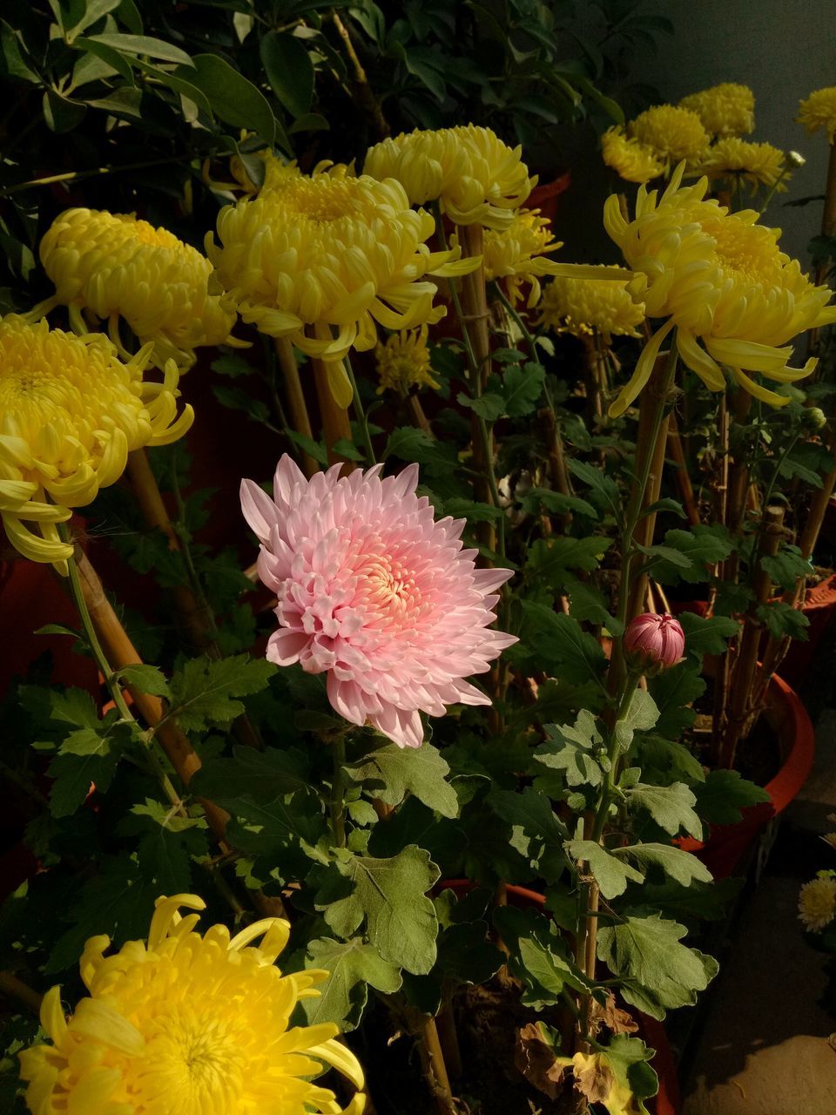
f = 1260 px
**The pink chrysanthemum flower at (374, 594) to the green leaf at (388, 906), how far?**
roughly 15 centimeters

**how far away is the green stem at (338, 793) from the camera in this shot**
roughly 57 centimeters

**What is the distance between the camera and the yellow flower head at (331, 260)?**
roughly 56 centimeters

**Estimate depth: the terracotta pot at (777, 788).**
roughly 97 centimeters

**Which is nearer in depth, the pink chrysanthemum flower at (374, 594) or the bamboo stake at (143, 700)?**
the pink chrysanthemum flower

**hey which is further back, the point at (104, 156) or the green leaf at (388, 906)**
the point at (104, 156)

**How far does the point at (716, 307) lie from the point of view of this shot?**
roughly 56 centimeters

